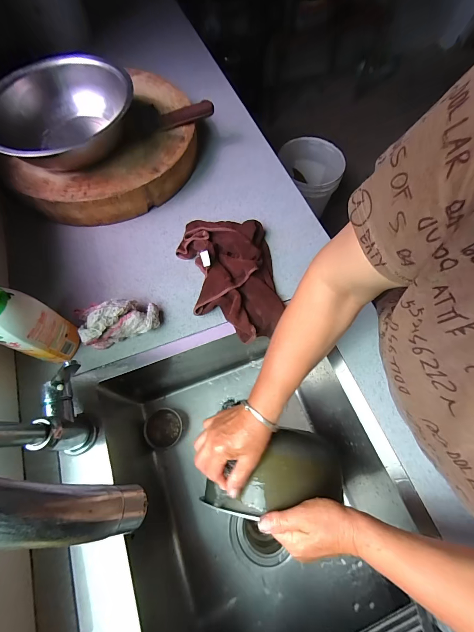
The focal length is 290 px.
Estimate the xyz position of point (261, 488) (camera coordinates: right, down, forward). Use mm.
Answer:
(31, 230, 404)

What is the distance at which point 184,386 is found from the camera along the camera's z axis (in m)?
0.65

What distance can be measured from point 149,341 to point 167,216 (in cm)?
26.0

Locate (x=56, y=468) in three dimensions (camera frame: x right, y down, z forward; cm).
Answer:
(-25.3, 20.9, 40.2)

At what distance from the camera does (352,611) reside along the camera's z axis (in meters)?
0.53

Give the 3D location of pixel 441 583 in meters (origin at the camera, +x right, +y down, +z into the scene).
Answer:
(0.186, 0.244, 0.287)

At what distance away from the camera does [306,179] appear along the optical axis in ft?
4.65

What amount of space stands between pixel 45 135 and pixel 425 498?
0.88 metres

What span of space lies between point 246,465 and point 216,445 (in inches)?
1.82

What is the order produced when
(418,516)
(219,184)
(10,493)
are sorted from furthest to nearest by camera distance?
(219,184) > (418,516) > (10,493)

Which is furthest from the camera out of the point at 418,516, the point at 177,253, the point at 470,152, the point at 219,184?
the point at 219,184

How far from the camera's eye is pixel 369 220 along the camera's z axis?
0.809 ft

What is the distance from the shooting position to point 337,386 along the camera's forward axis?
1.609 ft

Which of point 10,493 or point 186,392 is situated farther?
point 186,392

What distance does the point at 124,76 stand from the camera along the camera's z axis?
0.50 m

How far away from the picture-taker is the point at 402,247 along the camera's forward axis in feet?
0.74

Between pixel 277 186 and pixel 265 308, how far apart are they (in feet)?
0.95

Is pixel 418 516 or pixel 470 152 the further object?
pixel 418 516

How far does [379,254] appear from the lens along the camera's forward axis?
0.25m

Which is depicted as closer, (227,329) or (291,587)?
(227,329)

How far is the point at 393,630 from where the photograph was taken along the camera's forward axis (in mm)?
413

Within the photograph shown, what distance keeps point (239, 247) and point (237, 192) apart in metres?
0.17

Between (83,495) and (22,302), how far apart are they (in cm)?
30.0
